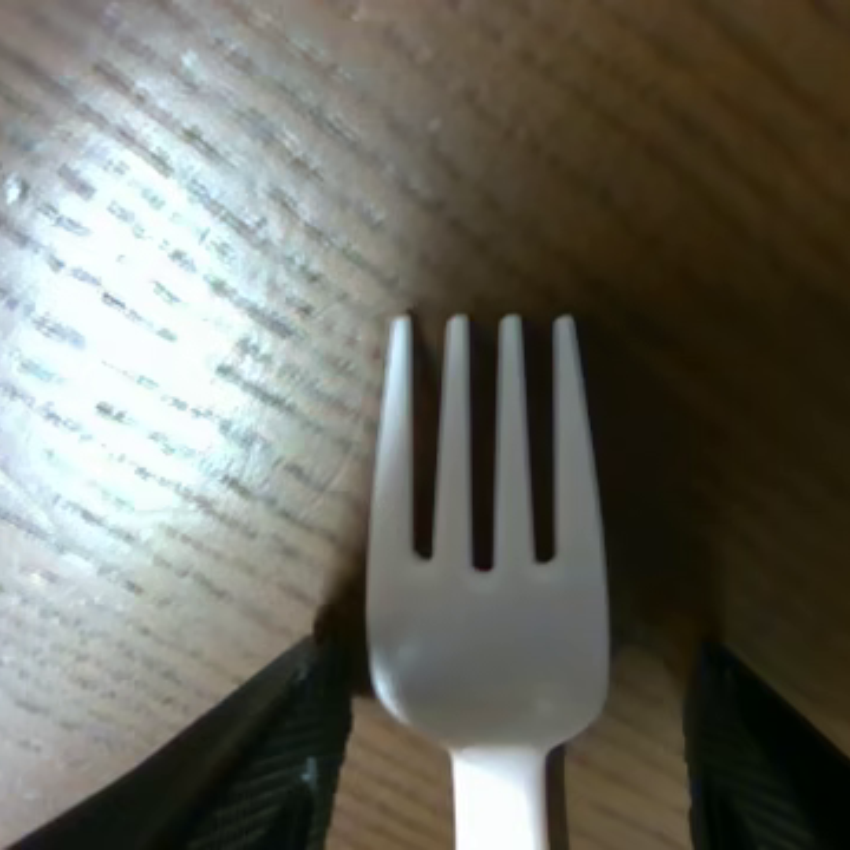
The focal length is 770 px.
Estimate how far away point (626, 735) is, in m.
0.10
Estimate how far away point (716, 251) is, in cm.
7.1
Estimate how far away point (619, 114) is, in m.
0.07
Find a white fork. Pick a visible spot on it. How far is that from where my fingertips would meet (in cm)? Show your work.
Where the fingertips would meet: pixel (503, 703), depth ≈ 9.5 cm
White fork: pixel (489, 638), depth ≈ 8.1 cm
Ahead = object depth - fingertip depth = 8.1 - 9.5 = -1.4 cm
Right of the fingertips ≈ -0.1 cm
Down from the fingertips ≈ -1.2 cm
Distance = √(ahead² + right² + down²) = √((-1.4)² + (-0.1)² + (-1.2)²) = 1.8 cm
